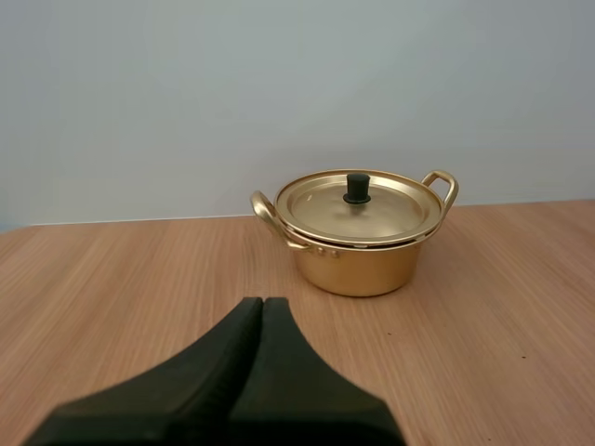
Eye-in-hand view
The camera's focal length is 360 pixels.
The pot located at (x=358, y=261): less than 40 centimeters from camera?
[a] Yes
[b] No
a
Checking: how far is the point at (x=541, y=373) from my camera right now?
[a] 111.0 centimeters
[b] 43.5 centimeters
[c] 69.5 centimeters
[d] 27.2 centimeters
d
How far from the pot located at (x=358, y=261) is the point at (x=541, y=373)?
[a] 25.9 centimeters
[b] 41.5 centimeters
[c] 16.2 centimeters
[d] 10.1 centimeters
c
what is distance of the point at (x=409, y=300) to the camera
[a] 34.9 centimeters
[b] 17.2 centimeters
a
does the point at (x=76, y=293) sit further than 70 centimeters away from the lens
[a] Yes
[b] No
b
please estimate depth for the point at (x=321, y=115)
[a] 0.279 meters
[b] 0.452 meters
b
